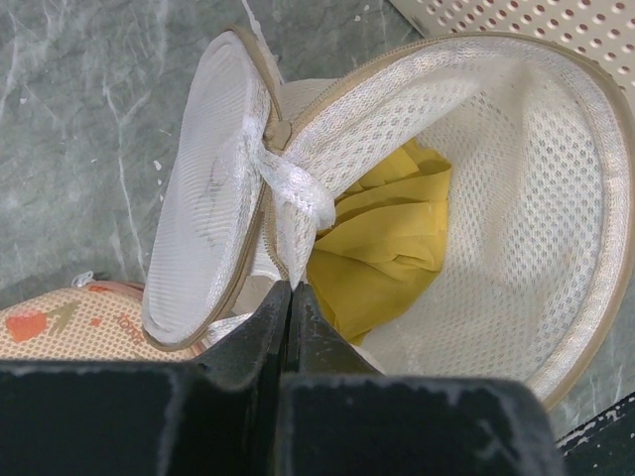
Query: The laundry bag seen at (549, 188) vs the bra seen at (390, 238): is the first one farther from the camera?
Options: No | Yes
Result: No
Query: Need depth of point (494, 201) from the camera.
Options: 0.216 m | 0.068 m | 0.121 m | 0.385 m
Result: 0.216 m
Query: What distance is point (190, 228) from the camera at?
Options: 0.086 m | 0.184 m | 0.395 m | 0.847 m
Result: 0.184 m
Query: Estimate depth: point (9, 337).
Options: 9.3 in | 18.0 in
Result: 9.3 in
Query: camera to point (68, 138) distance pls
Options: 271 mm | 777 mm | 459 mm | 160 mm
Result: 271 mm
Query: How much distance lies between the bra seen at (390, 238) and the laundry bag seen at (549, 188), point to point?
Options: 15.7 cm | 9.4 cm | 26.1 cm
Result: 9.4 cm
